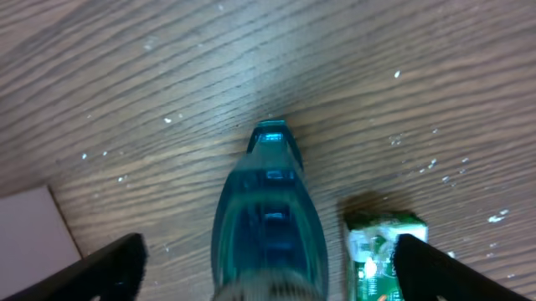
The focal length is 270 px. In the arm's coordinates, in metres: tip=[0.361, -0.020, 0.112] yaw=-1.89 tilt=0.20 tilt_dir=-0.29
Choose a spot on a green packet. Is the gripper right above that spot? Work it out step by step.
Green packet: at (374, 229)
Going straight down, the gripper lands at: (267, 159)
Gap right in the image: about 0.078 m
Gap up in the image: about -0.045 m
Image right, in the arm's axes = (cos(yaw), sin(yaw)) = (cos(-1.89), sin(-1.89)) = (-0.314, -0.949)
Image up, in the arm's axes = (-sin(yaw), cos(yaw)) = (0.949, -0.314)
Move = gap right * image right + gap up * image up = 0.078 * (-0.314, -0.949) + (-0.045) * (0.949, -0.314) = (-0.067, -0.060) m
New position = tip + move = (0.361, -0.020) + (-0.067, -0.060) = (0.294, -0.080) m
Length of the move = sqrt((-0.067)^2 + (-0.060)^2) = 0.090 m
Lined up (within 0.02 m)? 0.090 >= 0.02, so no
